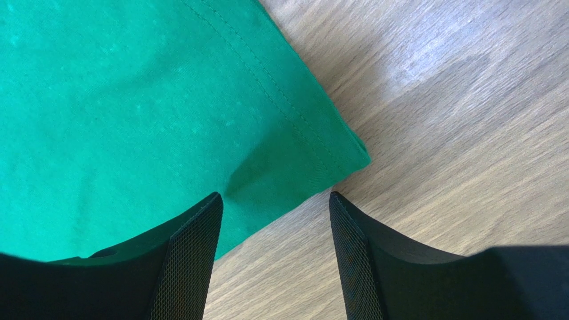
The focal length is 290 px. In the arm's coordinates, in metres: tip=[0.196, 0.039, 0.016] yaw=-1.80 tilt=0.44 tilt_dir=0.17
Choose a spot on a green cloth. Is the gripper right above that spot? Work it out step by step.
Green cloth: at (166, 107)
Going straight down, the gripper lands at: (278, 192)
Gap right in the picture ~ -0.056 m
Gap up in the picture ~ 0.046 m
Picture right, in the arm's axes = (cos(yaw), sin(yaw)) = (cos(-1.80), sin(-1.80)) = (-0.227, -0.974)
Picture up, in the arm's axes = (-sin(yaw), cos(yaw)) = (0.974, -0.227)
Move = gap right * picture right + gap up * picture up = -0.056 * (-0.227, -0.974) + 0.046 * (0.974, -0.227) = (0.058, 0.044) m
Target = tip + move = (0.196, 0.039) + (0.058, 0.044) = (0.254, 0.083) m
Distance to move = sqrt(0.058**2 + 0.044**2) = 0.073 m
Lined up (within 0.02 m)? 0.073 >= 0.02, so no
